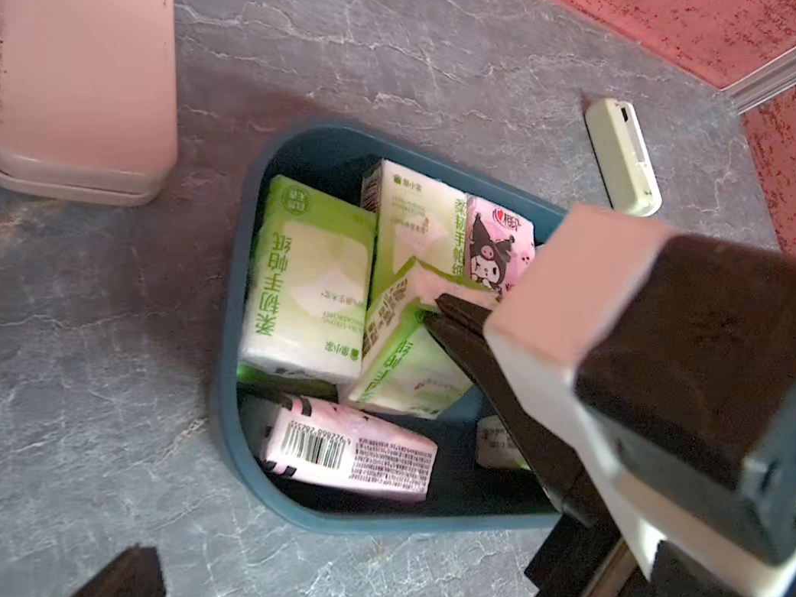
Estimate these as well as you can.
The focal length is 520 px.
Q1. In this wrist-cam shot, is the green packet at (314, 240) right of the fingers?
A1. no

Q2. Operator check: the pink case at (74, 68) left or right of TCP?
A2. left

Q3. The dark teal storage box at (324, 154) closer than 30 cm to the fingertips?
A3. yes

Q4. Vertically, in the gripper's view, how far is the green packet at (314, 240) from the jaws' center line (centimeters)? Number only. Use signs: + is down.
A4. -0.3

